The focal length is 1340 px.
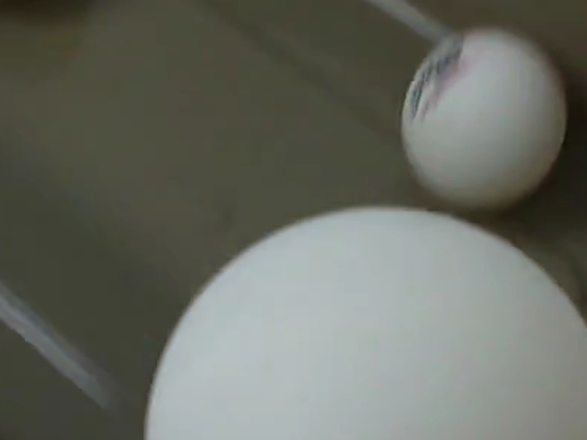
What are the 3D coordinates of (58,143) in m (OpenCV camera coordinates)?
(-0.061, -0.020, 0.349)

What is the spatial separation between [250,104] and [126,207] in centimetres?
4.5

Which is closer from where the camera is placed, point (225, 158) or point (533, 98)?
point (533, 98)

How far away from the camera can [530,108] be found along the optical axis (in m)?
0.312

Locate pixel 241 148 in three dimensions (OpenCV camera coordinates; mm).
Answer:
(-13, -19, 349)

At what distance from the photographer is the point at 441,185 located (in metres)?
0.324

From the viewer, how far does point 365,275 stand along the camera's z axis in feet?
0.340

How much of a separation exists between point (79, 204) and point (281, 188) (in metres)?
0.051

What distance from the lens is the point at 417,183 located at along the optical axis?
344 mm

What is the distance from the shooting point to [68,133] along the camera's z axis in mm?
350

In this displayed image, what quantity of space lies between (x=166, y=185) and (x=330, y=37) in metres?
0.065

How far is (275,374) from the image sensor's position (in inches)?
3.91

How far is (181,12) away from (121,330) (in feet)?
0.323

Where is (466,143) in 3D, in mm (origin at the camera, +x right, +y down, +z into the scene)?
(41, -18, 313)

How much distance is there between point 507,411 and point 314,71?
10.64 inches

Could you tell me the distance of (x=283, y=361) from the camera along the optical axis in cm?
10.0

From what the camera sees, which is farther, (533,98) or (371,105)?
(371,105)

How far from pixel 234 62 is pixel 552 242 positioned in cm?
9.9

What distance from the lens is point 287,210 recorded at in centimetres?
33.9

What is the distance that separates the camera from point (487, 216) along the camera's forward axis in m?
0.339
